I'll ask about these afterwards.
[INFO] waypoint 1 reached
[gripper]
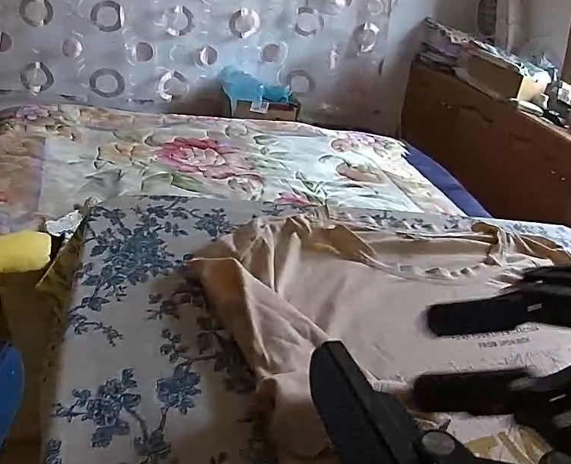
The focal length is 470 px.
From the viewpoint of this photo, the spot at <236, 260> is 35.0 cm away.
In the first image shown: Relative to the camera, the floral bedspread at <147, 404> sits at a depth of 22.6 cm.
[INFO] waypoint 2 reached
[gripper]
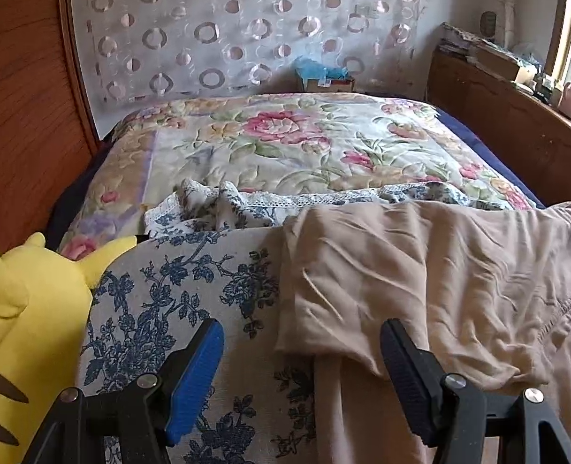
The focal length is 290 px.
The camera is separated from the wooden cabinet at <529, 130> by 106.7 cm.
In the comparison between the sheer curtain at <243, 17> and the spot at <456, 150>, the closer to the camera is the spot at <456, 150>.
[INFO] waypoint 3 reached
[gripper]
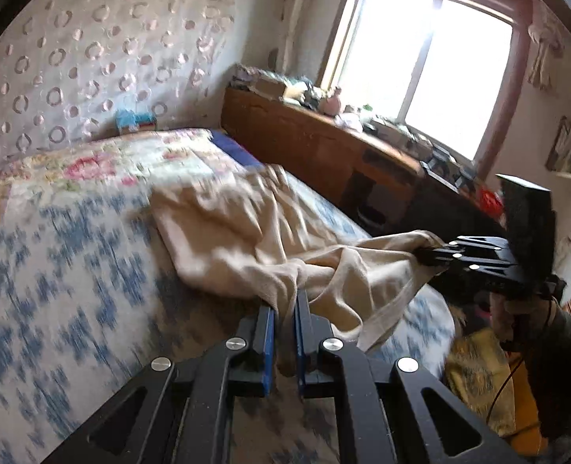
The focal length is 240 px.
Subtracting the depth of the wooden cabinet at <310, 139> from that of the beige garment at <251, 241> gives -127.5 cm.
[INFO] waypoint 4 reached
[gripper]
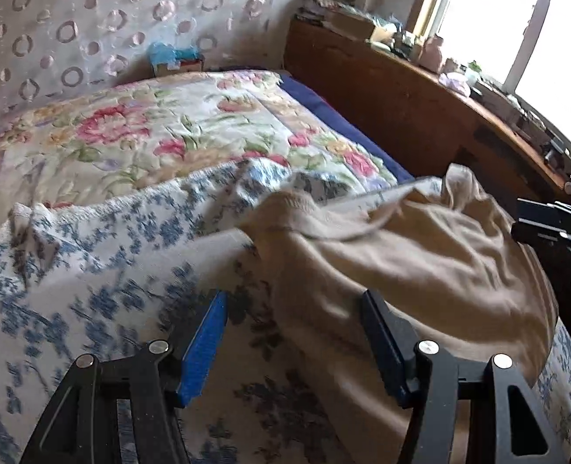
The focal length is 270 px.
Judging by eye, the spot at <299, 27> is 154.9 cm from the camera.
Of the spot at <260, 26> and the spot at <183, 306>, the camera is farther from the spot at <260, 26>.
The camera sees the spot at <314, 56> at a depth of 155.1 cm.
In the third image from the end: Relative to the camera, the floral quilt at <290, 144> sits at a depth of 84.3 cm.
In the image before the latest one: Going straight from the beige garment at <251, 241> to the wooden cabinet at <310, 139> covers 143.5 cm.
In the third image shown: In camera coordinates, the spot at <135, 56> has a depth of 124.5 cm.
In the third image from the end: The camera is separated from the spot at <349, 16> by 144.8 cm.
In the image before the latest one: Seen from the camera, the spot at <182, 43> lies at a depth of 141.6 cm.
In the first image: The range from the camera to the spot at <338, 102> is 233.2 cm.
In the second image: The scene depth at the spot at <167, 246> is 19.4 cm.
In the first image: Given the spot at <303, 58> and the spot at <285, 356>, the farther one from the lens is the spot at <303, 58>.
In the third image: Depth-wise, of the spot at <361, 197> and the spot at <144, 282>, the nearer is the spot at <144, 282>.
